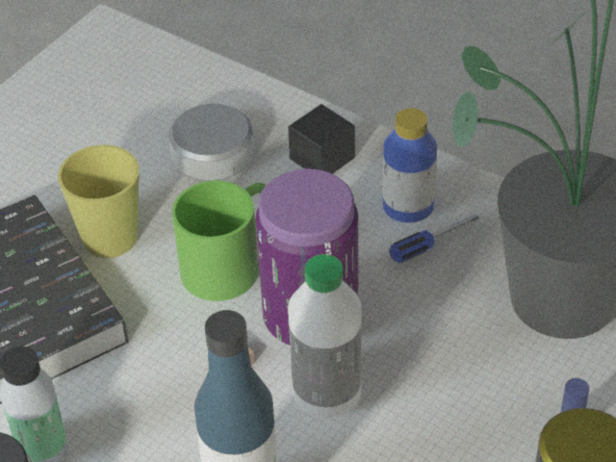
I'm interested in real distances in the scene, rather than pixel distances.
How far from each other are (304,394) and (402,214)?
0.24m

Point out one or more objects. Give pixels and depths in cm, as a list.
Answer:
- screwdriver (422, 241): 137.3 cm
- bottle (233, 397): 106.2 cm

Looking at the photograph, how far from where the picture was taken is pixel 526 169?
1284 millimetres

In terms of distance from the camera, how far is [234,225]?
1376 mm

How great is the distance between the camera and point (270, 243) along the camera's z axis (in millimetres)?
1221

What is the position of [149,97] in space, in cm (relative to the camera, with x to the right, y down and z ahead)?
(-16.9, -14.2, 155.1)

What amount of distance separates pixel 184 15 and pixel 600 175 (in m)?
1.55

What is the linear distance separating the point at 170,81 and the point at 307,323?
0.48 meters

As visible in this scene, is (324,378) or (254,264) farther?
(254,264)

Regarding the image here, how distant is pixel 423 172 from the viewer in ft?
4.49

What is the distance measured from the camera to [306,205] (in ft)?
4.01

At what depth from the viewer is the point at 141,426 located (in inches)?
49.43

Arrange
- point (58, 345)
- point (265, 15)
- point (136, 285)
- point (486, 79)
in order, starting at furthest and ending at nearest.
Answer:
point (265, 15) > point (136, 285) > point (58, 345) > point (486, 79)

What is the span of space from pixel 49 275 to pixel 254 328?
195 mm

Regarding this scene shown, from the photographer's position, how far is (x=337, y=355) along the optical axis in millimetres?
1197

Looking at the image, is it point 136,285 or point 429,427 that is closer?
point 429,427

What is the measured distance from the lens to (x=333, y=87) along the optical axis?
8.391 ft

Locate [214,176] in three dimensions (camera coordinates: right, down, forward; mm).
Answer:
(-94, -54, 1452)
